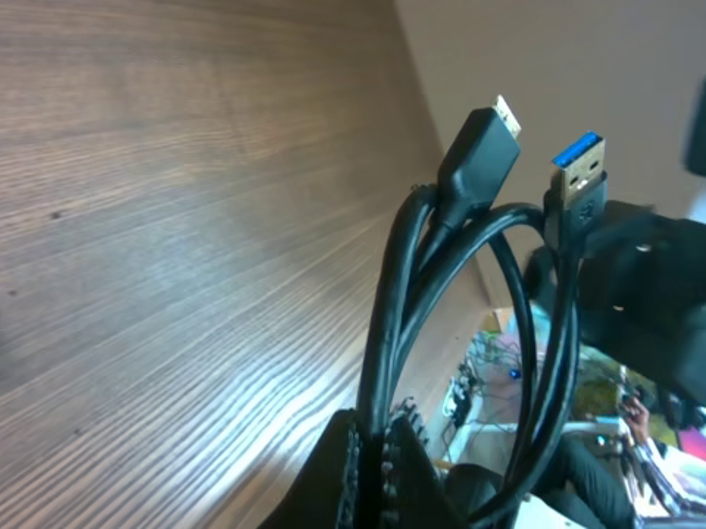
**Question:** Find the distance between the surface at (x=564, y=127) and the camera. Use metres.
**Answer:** It's about 0.741 metres away.

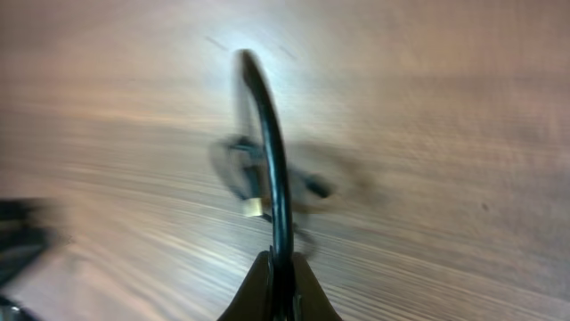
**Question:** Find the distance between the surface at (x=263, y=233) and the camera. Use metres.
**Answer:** It's about 0.273 metres away.

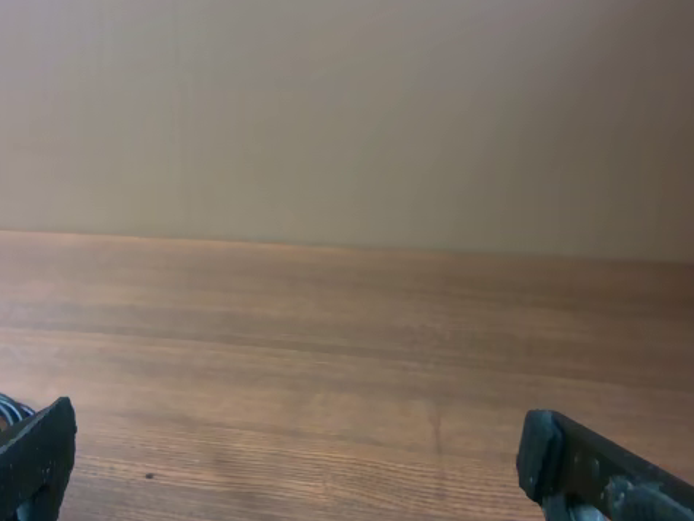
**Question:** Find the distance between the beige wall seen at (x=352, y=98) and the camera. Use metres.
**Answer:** It's about 0.557 metres away.

